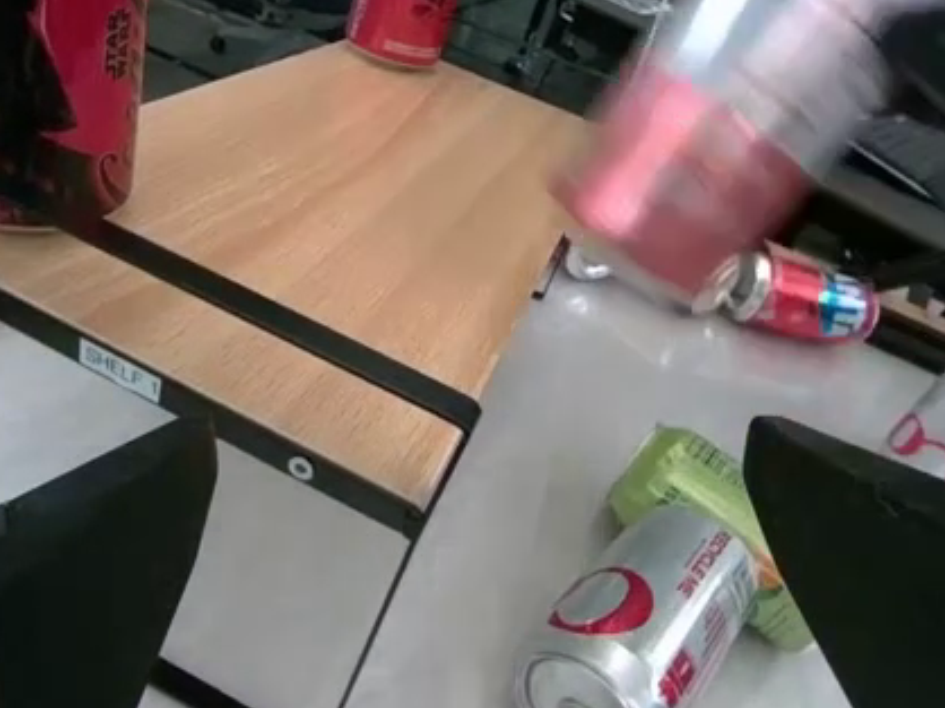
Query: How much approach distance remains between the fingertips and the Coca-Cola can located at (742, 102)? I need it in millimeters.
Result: Estimated 108 millimeters.
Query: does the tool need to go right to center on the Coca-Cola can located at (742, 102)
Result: Yes.
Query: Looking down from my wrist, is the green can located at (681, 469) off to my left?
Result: No.
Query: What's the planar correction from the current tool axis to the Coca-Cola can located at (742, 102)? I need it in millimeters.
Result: Shift 79 millimeters right and 43 millimeters up.
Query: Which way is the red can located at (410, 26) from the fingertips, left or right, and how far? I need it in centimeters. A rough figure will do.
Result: Best guess: 1 centimeter to the left.
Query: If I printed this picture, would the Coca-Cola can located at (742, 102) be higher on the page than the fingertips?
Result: Yes.
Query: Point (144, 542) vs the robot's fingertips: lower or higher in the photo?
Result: In the photo, point (144, 542) appears lower than the robot's fingertips.
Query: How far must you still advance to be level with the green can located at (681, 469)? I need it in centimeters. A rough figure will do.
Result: About 23 centimeters.
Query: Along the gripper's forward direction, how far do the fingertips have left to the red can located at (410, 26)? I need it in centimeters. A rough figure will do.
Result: Still 41 centimeters.
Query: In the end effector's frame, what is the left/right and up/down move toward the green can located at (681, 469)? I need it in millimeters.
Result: Move the gripper 130 millimeters right and 146 millimeters down.
